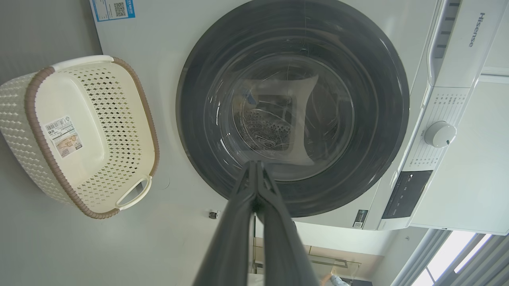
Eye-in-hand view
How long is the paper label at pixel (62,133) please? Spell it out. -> eight centimetres
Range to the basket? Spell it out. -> forty-two centimetres
